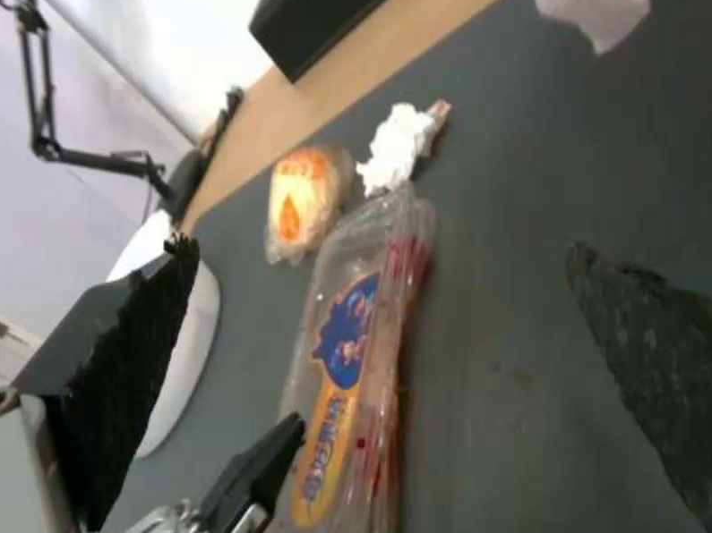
From where the picture was taken, point (595,306) is about 11.1 cm away.
The Euclidean distance from point (595,306) to point (678,450) measures 3.1 cm.
In this image, the depth of point (122,223) is roughly 124.9 cm.
distance from point (475,416) to point (15,220) is roughly 116.9 cm
As for point (678,450) and point (522,187), the farther away is point (522,187).
